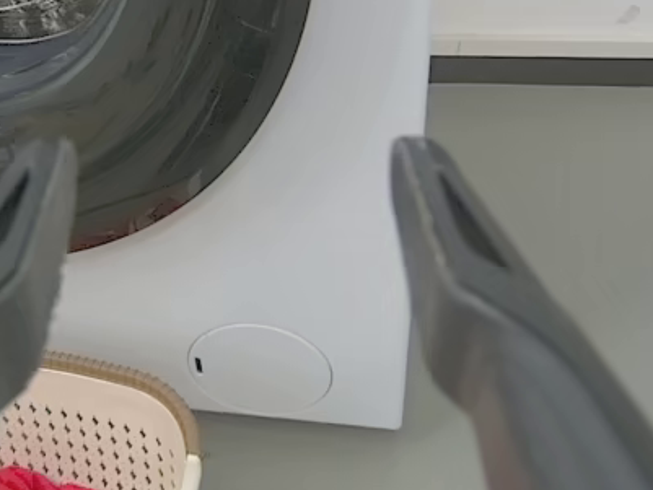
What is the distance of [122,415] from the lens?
1.969ft

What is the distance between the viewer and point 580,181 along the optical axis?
99.5cm

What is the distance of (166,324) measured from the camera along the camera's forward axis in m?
0.632

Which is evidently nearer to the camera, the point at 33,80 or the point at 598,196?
the point at 33,80

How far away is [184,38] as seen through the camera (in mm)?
424

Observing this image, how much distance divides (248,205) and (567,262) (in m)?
0.463

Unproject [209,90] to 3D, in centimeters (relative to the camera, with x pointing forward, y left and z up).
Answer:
(43.9, 6.6, 8.6)

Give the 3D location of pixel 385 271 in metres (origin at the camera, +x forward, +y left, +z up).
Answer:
(0.576, -0.038, -0.017)

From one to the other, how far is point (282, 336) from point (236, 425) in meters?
0.144

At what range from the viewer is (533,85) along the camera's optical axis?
3.780 feet

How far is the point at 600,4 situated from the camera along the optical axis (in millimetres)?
1070

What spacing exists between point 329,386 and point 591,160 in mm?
525

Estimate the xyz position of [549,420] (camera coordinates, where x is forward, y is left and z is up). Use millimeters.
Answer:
(75, -19, -15)

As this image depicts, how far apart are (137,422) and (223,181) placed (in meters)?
0.197

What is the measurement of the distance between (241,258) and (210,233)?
1.20 inches

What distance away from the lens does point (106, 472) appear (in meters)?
0.641

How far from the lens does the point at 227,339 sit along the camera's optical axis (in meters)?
0.638

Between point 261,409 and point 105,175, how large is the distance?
288 mm

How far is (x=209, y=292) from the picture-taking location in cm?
60.5
